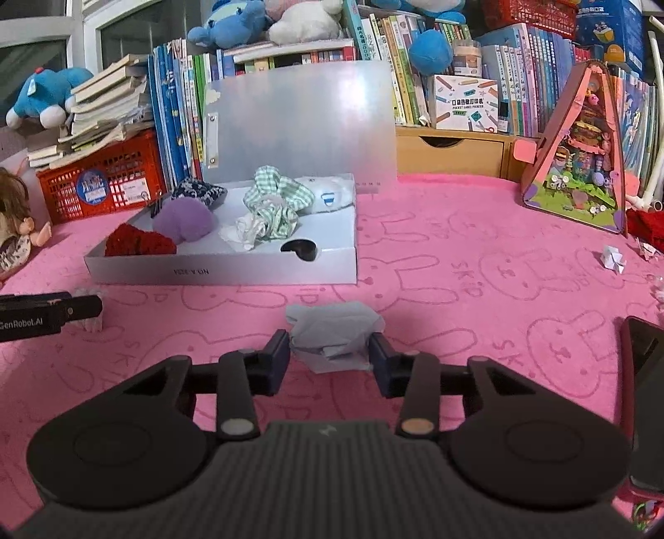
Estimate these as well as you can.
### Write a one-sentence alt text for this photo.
A black robotic gripper holds a crumpled white item over a pink bunny-patterned cloth, with an open box, books and plush toys behind it.

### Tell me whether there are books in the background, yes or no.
Yes, there are.

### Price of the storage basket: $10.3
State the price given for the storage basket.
$10.3

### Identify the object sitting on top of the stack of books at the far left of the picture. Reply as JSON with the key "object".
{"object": "blue plush toy"}

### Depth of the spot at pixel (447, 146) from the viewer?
46.8 cm

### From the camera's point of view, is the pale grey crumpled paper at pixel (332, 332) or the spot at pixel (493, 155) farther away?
The spot at pixel (493, 155)

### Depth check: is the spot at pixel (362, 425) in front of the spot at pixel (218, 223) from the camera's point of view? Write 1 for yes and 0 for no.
1

